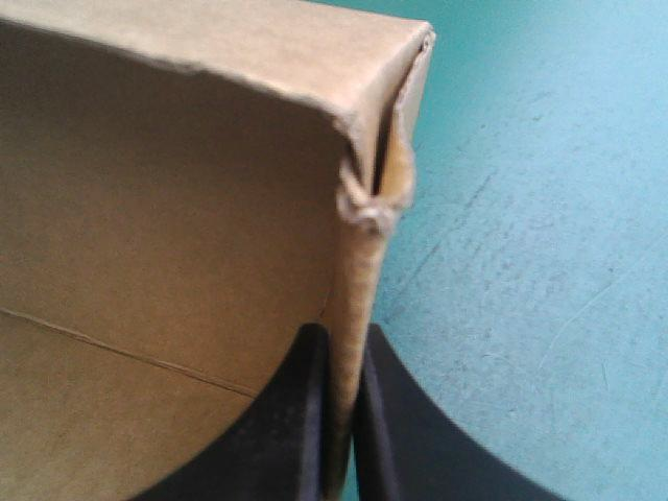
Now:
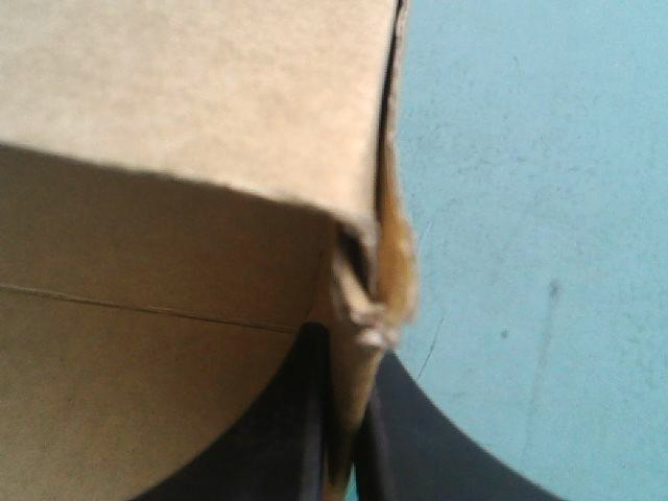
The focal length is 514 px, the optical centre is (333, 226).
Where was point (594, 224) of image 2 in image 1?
out of view
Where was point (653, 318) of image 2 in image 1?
out of view
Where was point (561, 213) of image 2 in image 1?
out of view
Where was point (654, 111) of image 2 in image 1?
out of view
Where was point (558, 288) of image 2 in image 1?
out of view
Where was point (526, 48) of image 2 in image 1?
out of view
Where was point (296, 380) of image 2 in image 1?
on the gripper
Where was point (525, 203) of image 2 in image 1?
out of view
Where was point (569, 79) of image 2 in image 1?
out of view
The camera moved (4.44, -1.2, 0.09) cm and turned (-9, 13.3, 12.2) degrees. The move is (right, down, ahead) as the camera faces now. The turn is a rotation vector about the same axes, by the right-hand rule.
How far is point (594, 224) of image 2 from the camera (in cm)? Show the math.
Same point in image 1: out of view, so can't triangulate
Depth ≈ 28.7 cm
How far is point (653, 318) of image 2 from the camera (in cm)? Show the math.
Same point in image 1: out of view, so can't triangulate
Depth ≈ 27.1 cm
